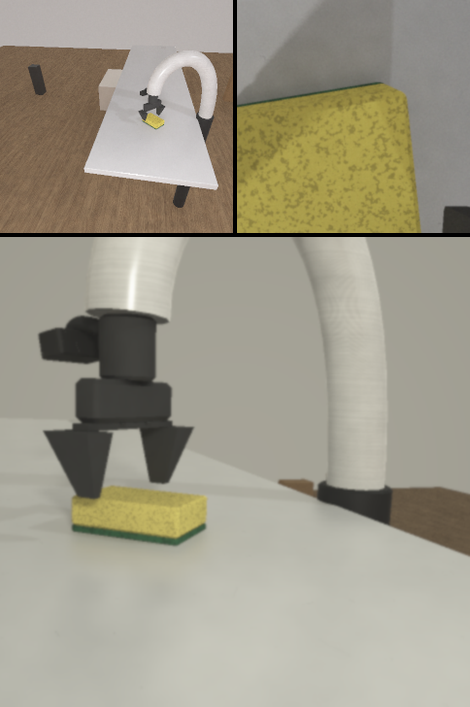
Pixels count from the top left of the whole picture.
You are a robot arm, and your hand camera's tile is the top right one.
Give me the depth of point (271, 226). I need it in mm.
roughly 120mm

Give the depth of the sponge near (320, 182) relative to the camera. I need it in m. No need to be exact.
roughly 0.12m

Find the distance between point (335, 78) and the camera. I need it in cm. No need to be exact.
roughly 14cm

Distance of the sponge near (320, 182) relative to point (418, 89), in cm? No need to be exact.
roughly 6cm

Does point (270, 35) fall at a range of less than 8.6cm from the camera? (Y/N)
N

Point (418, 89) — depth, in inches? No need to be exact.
roughly 6in

